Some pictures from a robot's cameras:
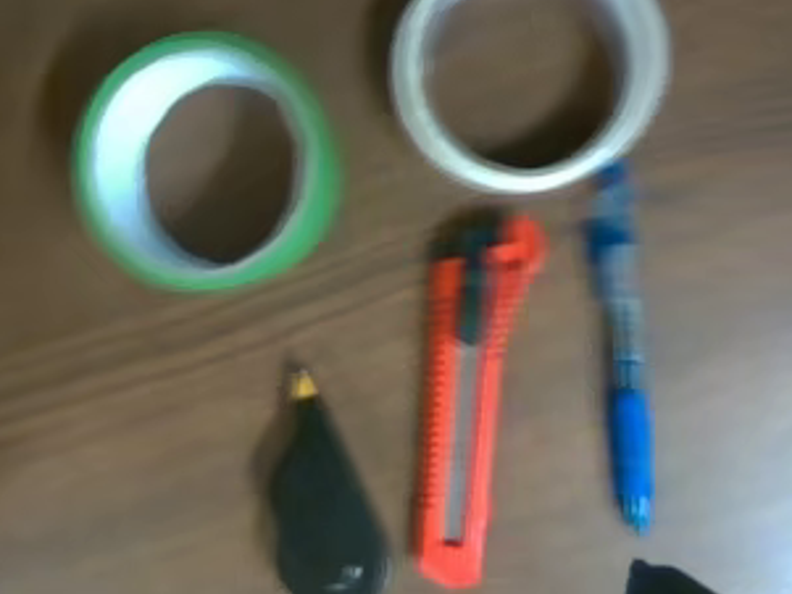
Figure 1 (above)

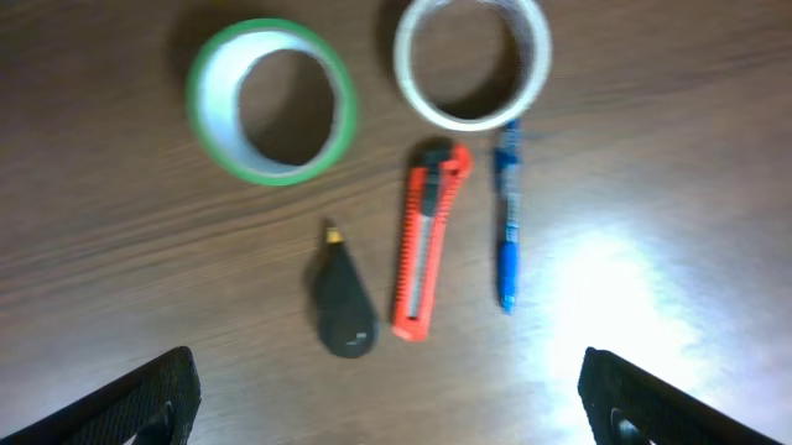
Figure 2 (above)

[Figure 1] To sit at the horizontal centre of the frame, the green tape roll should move right.
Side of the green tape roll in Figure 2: left.
